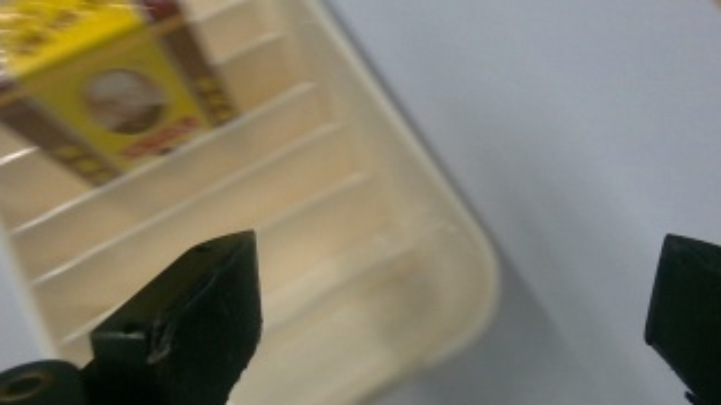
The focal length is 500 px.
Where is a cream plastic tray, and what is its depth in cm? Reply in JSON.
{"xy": [314, 175], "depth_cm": 19.8}
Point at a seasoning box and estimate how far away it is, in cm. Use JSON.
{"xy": [78, 62], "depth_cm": 13.0}
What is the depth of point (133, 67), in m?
0.14
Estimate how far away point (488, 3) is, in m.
0.29
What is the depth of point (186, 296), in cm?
7.0
